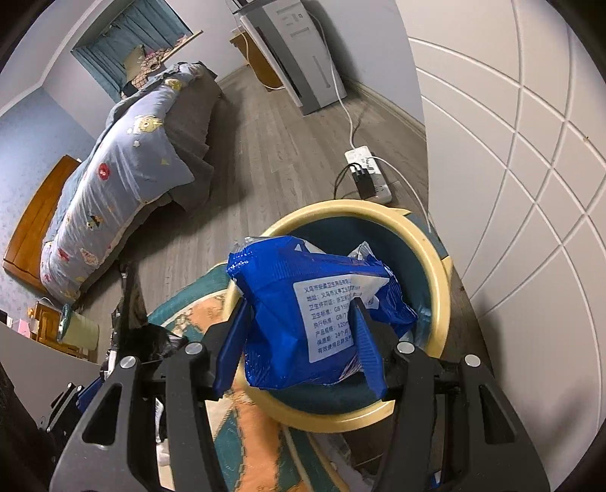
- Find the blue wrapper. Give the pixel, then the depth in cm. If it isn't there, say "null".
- (314,310), 9.7cm
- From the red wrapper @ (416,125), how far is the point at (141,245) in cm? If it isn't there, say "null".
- null
